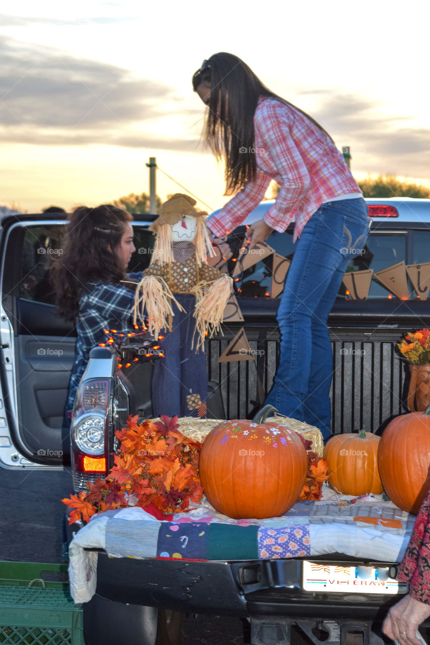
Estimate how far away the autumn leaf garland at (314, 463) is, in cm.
290.8
